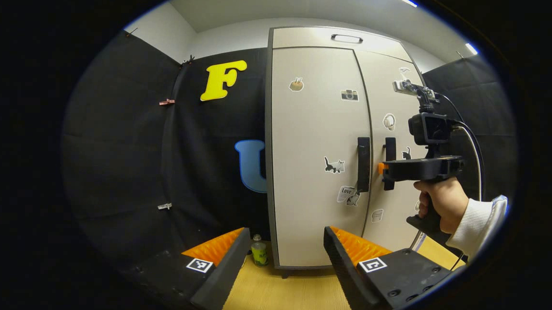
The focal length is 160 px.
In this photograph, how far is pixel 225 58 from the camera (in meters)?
0.819

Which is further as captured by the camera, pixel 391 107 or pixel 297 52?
pixel 297 52

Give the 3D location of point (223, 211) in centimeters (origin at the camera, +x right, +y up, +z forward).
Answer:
(-32.1, -38.0, 82.8)

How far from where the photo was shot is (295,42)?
0.367 metres

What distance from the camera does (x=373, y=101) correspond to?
0.333m

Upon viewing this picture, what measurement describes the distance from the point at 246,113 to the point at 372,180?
2.300ft

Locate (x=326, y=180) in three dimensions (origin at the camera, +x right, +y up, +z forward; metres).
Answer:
(0.125, -0.071, 0.362)

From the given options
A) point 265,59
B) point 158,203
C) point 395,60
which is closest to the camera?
point 395,60

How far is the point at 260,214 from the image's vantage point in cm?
80.5

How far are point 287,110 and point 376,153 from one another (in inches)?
10.36

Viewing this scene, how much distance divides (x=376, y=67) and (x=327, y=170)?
39.9cm

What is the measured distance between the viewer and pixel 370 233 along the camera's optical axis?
33.7cm

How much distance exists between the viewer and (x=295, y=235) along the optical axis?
0.379 m

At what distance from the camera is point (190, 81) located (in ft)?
2.685

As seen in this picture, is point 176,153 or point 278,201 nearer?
point 278,201

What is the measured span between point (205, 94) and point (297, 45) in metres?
0.671

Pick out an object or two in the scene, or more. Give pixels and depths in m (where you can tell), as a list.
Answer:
- pale shoe cabinet (315,145): 0.364 m
- small green bottle (259,252): 0.498 m
- wooden worktop (286,294)

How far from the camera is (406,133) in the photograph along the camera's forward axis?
1.030 ft
